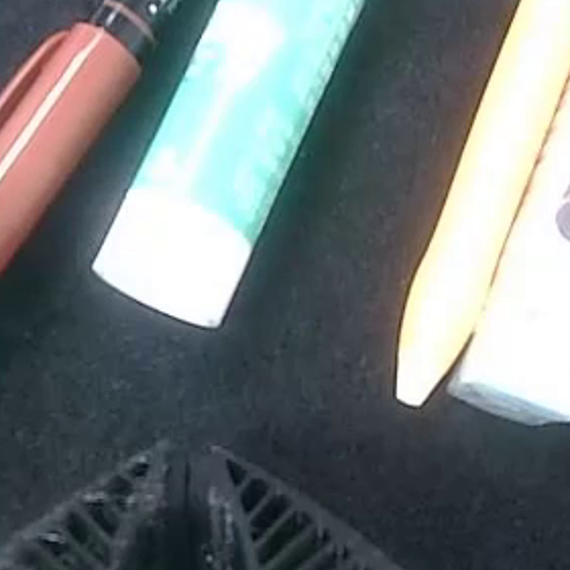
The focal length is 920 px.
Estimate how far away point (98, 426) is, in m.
0.140
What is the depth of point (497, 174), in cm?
14.0
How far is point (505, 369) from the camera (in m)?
0.131
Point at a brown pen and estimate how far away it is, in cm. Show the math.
Pixel: (66, 94)
Opposite edges: (57, 34), (132, 87)
Apparent span = √((132 - 57)² + (87 - 34)²) = 92 px
Real span ≈ 1.3 cm
Distance = focal length · real span / apparent span = 920 · 1.3 / 92 = 13.0 cm
